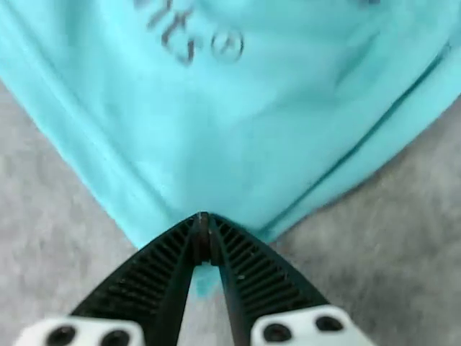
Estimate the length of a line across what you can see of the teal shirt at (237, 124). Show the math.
True span: about 14.6 cm
Edge pixels: (36, 124), (428, 124)
Span in pixels = 428 - 36 = 392 px
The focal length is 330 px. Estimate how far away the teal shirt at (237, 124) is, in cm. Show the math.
Distance from the camera = focal length * true span / span in pixels = 330 * 14.6 / 392 = 12.3 cm
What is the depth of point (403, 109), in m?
0.112
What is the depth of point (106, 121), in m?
0.129
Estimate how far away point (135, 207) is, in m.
0.128
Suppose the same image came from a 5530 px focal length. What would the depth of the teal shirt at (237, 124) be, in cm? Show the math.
Distance from the camera = focal length * true span / span in pixels = 5530 * 14.6 / 392 = 206.0 cm
